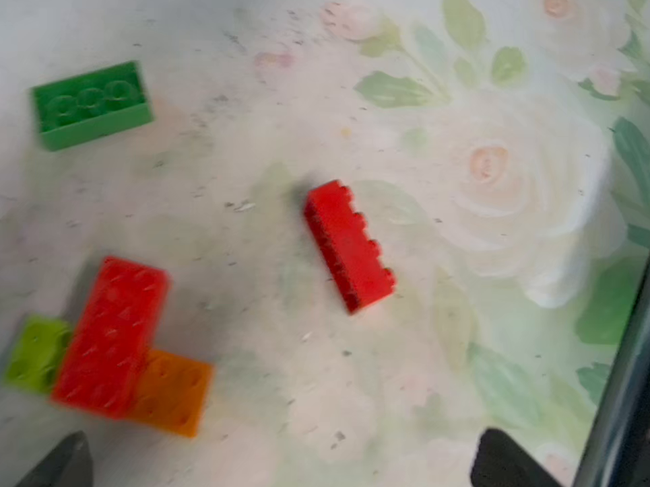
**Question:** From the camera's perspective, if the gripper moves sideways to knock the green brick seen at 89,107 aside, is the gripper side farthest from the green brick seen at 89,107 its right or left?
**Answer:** right

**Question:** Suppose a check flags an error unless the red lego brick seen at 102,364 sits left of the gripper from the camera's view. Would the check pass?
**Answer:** yes

